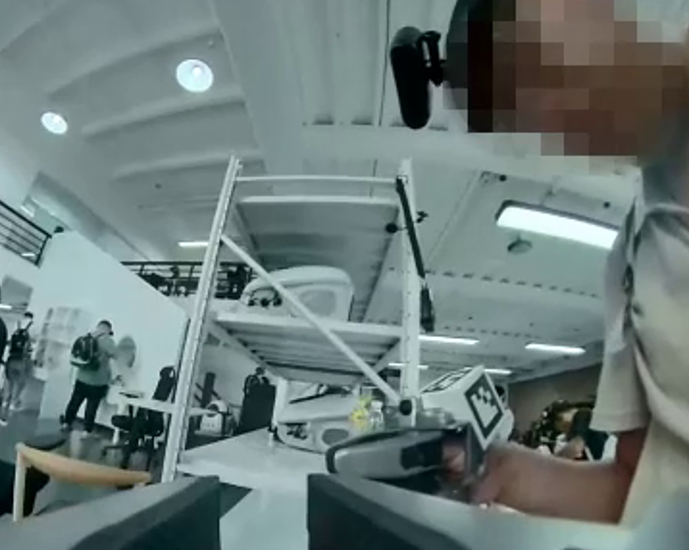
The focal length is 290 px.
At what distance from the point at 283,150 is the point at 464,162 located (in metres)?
1.132

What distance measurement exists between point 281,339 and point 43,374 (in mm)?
4623

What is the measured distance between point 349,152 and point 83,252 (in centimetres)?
507.3

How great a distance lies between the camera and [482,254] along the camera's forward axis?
3.160 m

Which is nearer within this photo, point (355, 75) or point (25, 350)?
point (355, 75)

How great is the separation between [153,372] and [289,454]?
328.5cm

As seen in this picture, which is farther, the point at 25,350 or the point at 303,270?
the point at 25,350

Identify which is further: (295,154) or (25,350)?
(25,350)

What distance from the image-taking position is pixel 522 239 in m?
2.296

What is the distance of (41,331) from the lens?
9.888 feet

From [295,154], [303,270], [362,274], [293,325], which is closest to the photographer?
[293,325]

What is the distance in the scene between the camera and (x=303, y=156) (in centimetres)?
190.3

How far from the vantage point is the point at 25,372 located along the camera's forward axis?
2.523 m

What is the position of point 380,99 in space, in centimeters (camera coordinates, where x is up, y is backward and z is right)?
(105.7, -172.1, 25.3)

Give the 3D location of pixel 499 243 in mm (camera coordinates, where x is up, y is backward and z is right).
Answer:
(341, -2934, 1543)

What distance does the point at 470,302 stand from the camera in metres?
4.053

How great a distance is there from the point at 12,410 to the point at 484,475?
5314mm

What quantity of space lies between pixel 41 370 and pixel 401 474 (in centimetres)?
526.3

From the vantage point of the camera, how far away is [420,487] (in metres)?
0.226

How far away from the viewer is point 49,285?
3461 millimetres

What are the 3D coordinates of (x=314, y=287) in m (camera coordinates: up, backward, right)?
(-0.041, -0.987, -0.098)

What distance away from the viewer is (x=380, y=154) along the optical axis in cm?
188.4

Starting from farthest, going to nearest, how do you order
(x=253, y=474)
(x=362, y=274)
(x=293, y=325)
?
(x=362, y=274) > (x=293, y=325) > (x=253, y=474)
